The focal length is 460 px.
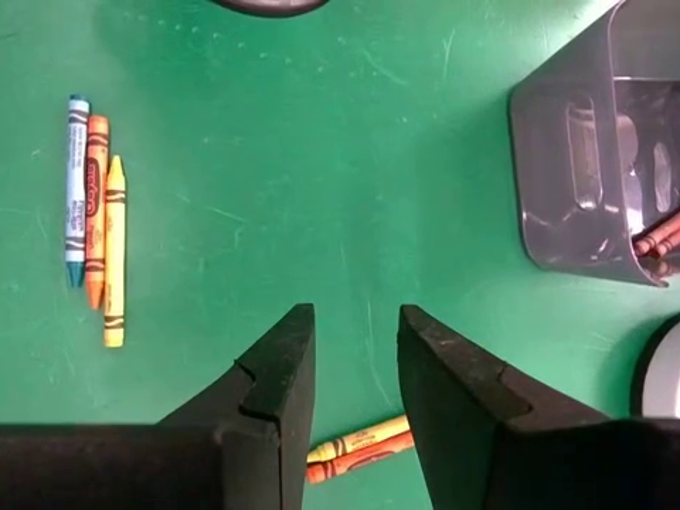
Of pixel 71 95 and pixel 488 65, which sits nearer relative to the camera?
pixel 71 95

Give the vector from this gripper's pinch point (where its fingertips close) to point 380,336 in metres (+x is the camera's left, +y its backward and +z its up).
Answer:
(-0.016, -0.152, -0.028)

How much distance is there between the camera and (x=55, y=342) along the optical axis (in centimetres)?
21.3

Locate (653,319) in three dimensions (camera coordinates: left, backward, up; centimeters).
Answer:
(-21.3, -32.1, -4.4)

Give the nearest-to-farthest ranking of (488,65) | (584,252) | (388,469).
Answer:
(584,252)
(388,469)
(488,65)

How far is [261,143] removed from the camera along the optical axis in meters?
0.246

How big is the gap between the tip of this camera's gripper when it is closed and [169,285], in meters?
0.151

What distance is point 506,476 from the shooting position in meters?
0.061

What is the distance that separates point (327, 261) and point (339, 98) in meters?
0.092

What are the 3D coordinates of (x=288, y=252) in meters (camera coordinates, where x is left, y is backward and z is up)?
(0.028, -0.248, 0.001)

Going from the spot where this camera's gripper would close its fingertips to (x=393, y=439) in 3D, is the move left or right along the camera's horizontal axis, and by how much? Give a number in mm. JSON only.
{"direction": "right", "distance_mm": 23}

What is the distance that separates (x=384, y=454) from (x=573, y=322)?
149mm

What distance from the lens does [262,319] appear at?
0.797 feet

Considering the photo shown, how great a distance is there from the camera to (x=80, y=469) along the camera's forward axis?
3.3cm

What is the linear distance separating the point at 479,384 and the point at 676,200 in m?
0.341

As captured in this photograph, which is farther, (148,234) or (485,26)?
(485,26)

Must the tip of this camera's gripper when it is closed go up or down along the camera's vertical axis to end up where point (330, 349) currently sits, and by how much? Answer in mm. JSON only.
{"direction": "down", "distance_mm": 34}

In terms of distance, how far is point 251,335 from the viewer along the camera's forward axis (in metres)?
0.241

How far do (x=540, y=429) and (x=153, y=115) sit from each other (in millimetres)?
230

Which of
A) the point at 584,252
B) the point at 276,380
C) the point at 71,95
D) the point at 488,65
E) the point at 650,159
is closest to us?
the point at 276,380

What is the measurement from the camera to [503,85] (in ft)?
0.961

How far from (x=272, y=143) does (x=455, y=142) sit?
0.111 m

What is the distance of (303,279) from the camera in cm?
25.0

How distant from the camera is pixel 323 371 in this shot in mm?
252

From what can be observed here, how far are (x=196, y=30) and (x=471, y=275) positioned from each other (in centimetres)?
20.7

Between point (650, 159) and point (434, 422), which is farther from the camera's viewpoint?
point (650, 159)

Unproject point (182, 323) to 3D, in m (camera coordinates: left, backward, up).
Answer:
(0.080, -0.231, -0.035)
